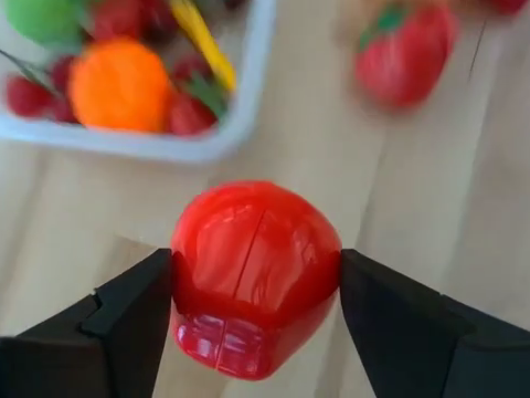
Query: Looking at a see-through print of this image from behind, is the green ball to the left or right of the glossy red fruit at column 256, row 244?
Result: right
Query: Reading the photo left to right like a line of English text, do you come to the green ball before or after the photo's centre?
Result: before
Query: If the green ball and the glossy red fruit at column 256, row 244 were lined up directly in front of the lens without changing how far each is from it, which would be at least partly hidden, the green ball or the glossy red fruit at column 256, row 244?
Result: the green ball
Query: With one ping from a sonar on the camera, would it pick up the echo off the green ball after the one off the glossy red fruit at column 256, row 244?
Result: yes
